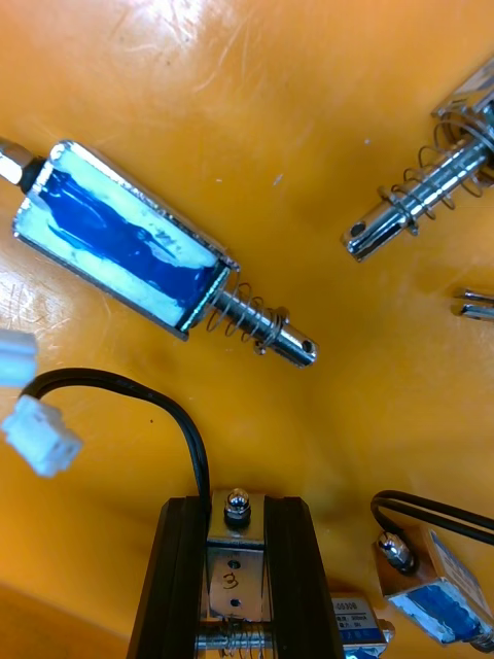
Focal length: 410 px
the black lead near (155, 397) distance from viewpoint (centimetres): 8.7
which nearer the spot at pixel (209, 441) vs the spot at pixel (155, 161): spot at pixel (155, 161)
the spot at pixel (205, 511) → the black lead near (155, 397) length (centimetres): 3.0
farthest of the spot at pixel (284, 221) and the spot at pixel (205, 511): spot at pixel (205, 511)
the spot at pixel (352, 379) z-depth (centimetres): 8.5
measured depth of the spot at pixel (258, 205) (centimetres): 7.0
